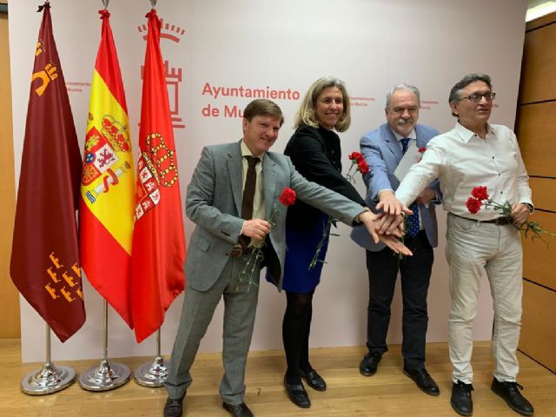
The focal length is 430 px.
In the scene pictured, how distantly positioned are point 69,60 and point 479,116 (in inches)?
97.8

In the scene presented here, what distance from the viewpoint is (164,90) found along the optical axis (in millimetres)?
2604

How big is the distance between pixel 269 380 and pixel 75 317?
126 centimetres

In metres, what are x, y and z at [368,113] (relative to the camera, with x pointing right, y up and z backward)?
(0.66, 0.69, -3.16)

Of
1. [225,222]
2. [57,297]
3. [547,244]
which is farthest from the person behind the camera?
[547,244]

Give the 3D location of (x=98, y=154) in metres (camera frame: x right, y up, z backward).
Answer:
(-1.03, 0.31, -2.50)

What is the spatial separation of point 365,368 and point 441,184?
133 cm

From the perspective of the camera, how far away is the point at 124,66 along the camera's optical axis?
2.81 meters

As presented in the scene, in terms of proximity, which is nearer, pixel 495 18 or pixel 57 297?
pixel 57 297

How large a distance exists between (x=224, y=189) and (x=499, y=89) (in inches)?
95.6

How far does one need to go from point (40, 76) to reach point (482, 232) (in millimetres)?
2621

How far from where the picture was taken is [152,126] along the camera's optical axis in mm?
2561

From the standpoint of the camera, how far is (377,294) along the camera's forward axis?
291 cm

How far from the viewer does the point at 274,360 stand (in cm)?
310

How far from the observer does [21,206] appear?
242cm

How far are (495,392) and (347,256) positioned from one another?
1.27m

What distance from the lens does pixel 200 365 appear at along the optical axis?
118 inches

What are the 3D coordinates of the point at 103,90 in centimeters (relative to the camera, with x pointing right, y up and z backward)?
(-101, 68, -251)

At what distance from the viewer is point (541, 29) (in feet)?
10.6

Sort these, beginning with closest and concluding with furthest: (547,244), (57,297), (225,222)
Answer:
(225,222) → (57,297) → (547,244)

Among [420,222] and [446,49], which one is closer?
[420,222]

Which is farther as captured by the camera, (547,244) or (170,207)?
(547,244)

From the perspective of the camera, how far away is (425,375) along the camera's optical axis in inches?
110
